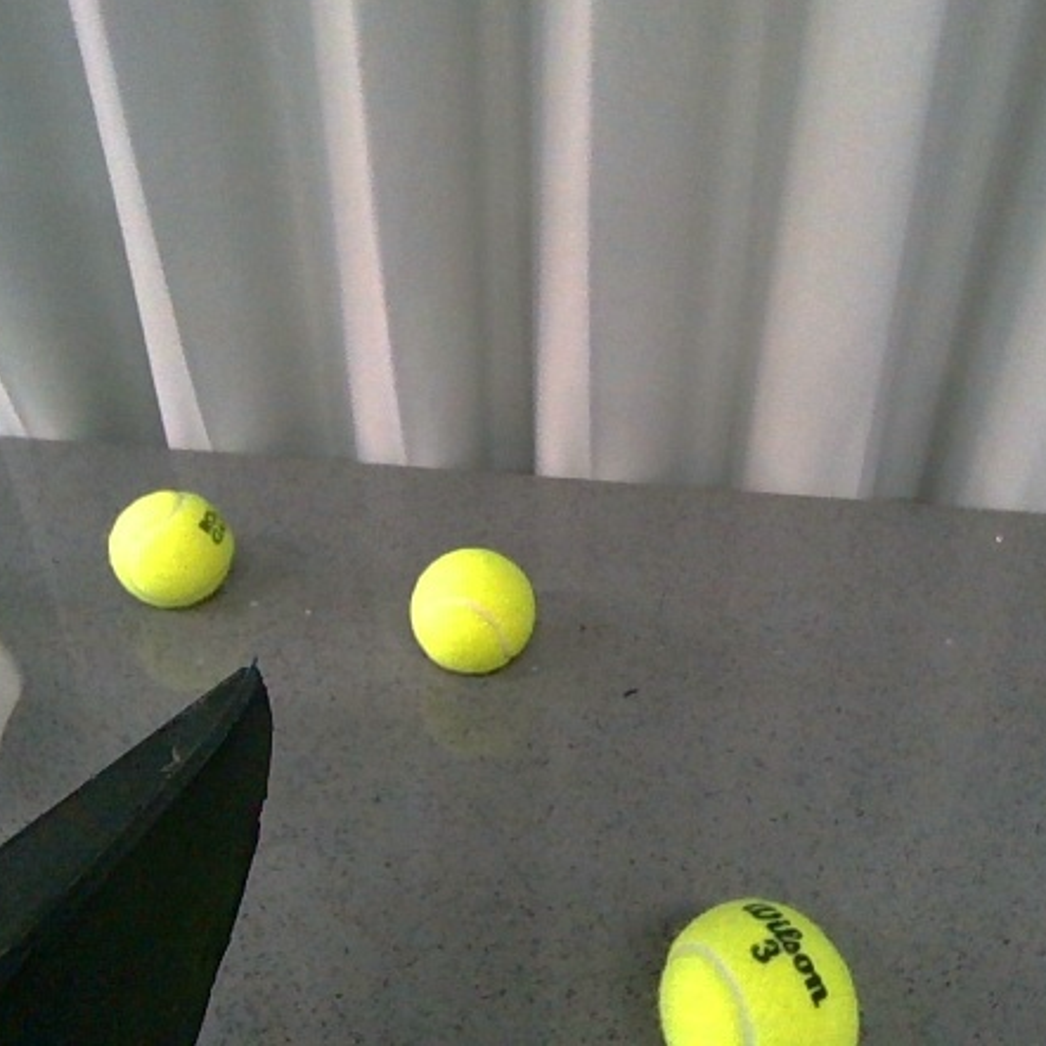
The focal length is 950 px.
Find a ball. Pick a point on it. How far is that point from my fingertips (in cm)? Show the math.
Where the fingertips would meet: at (645, 701), depth ≈ 10.0 cm
Ball: at (756, 976), depth ≈ 30.0 cm
Forward = object depth − fingertip depth = 30.0 − 10.0 = 20.0 cm
Right of the fingertips ≈ 5.1 cm
Down from the fingertips ≈ 13.3 cm
Straight-line distance = √(forward² + right² + down²) = √(20.0² + 5.1² + 13.3²) = 24.6 cm
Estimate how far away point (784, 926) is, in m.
0.319
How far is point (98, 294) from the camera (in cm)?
69.9
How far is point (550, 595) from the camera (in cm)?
58.1
